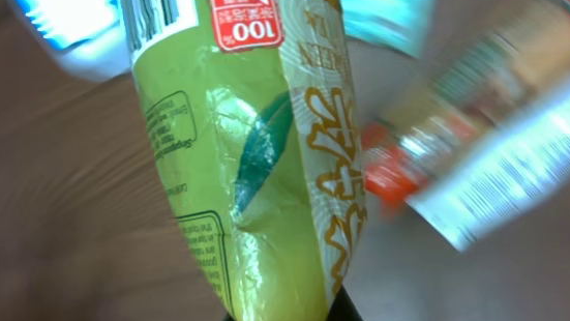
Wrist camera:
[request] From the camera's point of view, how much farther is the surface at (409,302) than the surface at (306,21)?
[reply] 30.4 cm
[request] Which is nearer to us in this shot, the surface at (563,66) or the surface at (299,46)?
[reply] the surface at (299,46)
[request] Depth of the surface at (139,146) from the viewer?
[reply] 48.8 cm
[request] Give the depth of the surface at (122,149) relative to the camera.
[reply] 49.7 cm
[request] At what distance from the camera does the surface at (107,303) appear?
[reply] 51.0 cm
